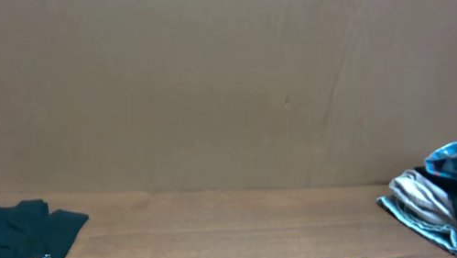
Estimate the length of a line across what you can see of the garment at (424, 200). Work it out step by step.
Physical size ≈ 6.7 cm
Endpoints: (416, 213), (436, 186)
Apparent size = √((436 - 416)² + (213 - 186)²) = 34 px
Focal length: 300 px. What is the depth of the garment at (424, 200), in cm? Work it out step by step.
Distance = focal length · physical size / apparent size = 300 · 6.7 / 34 = 59.1 cm
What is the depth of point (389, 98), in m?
0.664
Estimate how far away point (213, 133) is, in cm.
66.8
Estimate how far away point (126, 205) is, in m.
0.673
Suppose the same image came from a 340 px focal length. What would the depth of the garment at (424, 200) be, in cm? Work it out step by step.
Distance = focal length · physical size / apparent size = 340 · 6.7 / 34 = 67.0 cm
